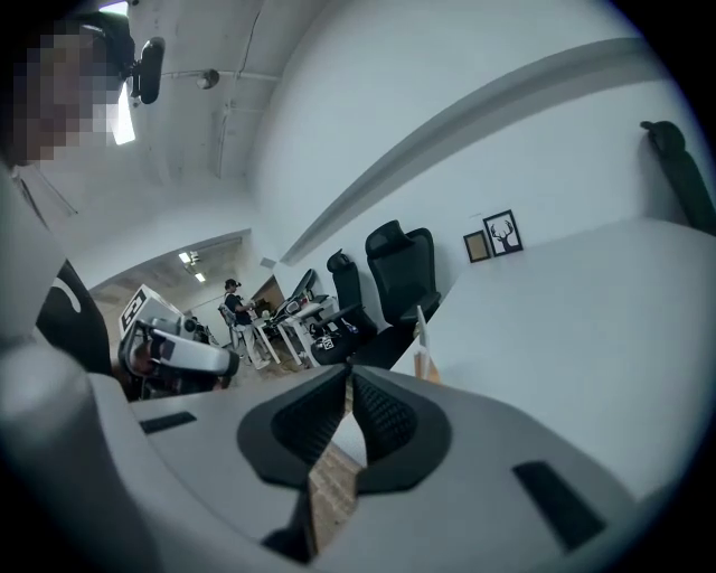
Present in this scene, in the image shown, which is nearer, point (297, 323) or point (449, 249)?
point (449, 249)

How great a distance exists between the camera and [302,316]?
63.11 inches

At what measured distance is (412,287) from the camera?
0.97 metres

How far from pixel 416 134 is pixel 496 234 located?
0.63 metres

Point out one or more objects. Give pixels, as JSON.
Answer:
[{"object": "card holder", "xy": [425, 349]}]

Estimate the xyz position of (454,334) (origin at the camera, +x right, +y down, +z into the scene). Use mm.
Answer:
(237, 111, 352)

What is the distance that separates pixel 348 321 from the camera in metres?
1.33

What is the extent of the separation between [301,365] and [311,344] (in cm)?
106.6

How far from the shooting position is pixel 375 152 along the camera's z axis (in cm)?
80.0

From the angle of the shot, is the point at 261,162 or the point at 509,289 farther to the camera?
the point at 261,162

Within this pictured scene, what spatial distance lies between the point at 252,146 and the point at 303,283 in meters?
2.09

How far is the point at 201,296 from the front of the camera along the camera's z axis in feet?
13.26

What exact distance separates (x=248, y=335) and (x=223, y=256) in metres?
3.31

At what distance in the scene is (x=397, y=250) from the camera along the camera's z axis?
3.243 feet

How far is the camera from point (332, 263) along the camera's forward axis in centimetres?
153.8

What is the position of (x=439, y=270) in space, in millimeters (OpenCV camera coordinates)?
(527, -98, 965)

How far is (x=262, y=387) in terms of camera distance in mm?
72

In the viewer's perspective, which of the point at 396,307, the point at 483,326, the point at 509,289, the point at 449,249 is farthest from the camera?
the point at 396,307
